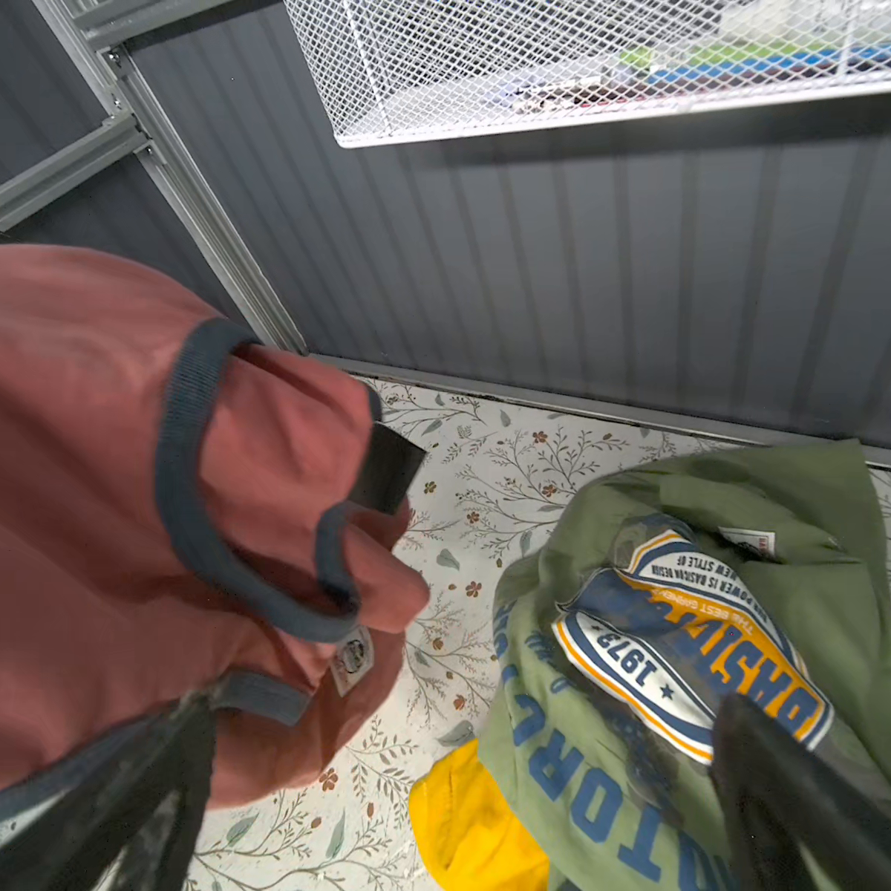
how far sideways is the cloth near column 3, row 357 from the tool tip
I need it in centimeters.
13 cm to the left
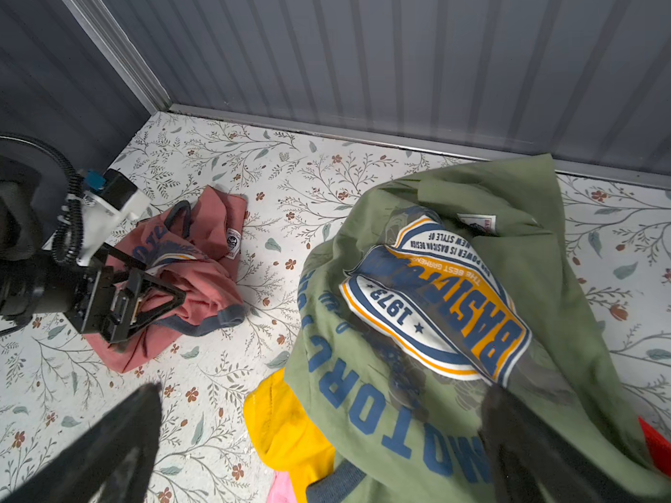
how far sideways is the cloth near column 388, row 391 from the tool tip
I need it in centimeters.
5 cm to the right
